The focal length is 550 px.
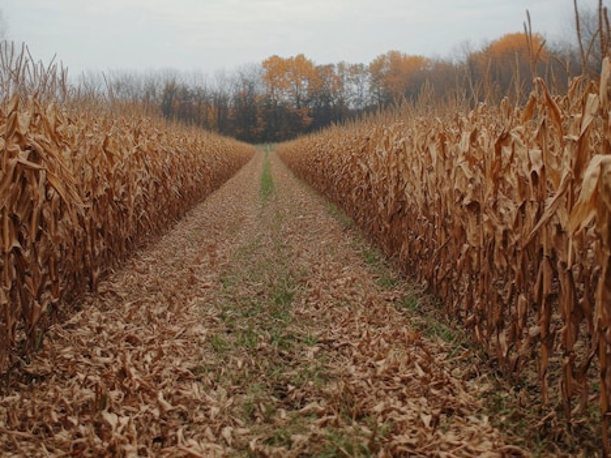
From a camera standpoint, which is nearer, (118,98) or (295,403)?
(295,403)

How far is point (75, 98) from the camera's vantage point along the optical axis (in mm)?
8399

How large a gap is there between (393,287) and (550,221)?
360cm

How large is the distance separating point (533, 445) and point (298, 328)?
2521 mm

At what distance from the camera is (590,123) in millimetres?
3122

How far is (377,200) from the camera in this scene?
898 cm

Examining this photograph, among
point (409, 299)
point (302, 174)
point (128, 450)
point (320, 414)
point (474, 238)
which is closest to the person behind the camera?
point (128, 450)

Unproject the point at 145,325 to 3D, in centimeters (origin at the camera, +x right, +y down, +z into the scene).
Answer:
(-159, 96, 534)

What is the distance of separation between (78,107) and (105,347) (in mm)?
4842

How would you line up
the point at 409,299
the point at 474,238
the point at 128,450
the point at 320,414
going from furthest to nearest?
the point at 409,299 → the point at 474,238 → the point at 320,414 → the point at 128,450

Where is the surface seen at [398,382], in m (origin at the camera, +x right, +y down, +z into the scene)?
(0.69, 1.15, 4.13)

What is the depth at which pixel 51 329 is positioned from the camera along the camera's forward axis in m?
4.86

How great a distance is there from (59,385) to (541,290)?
3430 millimetres

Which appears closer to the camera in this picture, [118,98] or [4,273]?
[4,273]

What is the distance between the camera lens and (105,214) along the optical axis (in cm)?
670

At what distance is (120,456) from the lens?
3.13 meters

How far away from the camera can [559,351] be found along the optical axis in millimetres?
4627

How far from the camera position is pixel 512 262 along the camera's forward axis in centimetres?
403

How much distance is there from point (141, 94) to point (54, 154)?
12462 mm

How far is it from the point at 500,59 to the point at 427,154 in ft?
13.7

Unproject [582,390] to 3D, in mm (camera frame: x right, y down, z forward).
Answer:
(1578, 924, 3235)

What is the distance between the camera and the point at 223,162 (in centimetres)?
2460

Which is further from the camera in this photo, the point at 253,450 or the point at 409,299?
the point at 409,299
